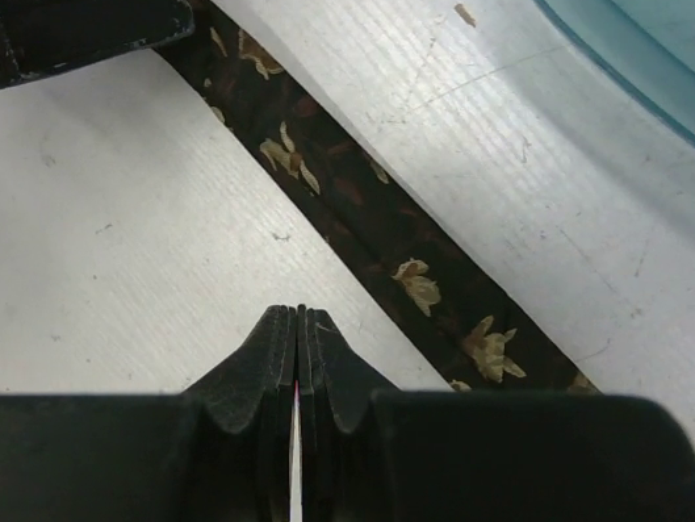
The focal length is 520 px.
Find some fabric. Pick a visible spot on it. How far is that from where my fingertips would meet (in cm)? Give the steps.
Where the fingertips would meet: pixel (289, 296), depth: about 14.9 cm
Fabric: pixel (478, 338), depth: about 22.6 cm
Forward = object depth - fingertip depth = 22.6 - 14.9 = 7.7 cm
Right of the fingertips: about 8.1 cm
Down from the fingertips: about 2.8 cm
Total distance = sqrt(forward^2 + right^2 + down^2) = sqrt(7.7^2 + 8.1^2 + 2.8^2) = 11.5 cm
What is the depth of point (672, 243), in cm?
21.1
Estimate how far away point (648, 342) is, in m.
0.217
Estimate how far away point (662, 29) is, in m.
0.203
